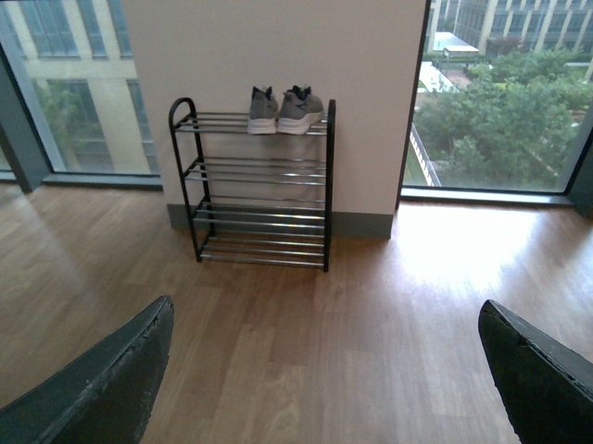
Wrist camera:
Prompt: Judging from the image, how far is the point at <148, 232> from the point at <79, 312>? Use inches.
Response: It's about 16.6 in.

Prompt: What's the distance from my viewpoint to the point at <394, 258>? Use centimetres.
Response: Roughly 132.2 cm from the viewpoint.

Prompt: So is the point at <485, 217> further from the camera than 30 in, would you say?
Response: yep

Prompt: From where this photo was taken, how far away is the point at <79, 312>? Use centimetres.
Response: About 113.1 cm from the camera.

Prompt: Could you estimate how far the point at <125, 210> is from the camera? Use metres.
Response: Somewhere near 1.607 m.

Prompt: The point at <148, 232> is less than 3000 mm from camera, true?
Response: yep

